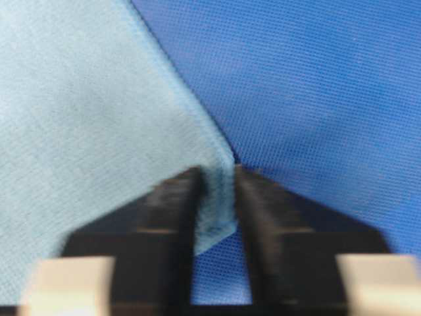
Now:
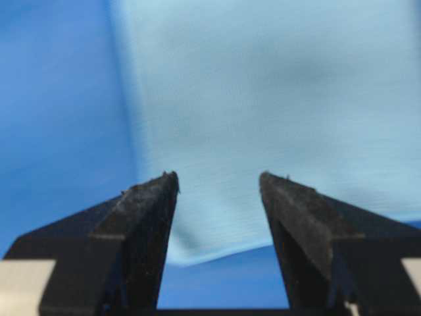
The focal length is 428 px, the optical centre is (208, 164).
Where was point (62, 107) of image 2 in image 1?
out of view
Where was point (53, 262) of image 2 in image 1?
on the gripper
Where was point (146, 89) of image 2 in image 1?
out of view
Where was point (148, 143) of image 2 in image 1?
out of view
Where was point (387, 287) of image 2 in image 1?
on the gripper
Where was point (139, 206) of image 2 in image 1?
on the gripper
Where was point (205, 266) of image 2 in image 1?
out of view
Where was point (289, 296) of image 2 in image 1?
on the gripper
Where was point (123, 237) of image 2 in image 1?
on the gripper
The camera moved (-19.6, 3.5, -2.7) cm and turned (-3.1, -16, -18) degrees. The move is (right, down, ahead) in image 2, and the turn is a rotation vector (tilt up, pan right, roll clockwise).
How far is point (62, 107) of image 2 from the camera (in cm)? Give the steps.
Same point in image 1: out of view, so can't triangulate
Depth: about 26.8 cm
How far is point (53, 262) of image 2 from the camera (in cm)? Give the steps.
Same point in image 1: it moves with the camera, so can't triangulate
Depth: about 7.8 cm
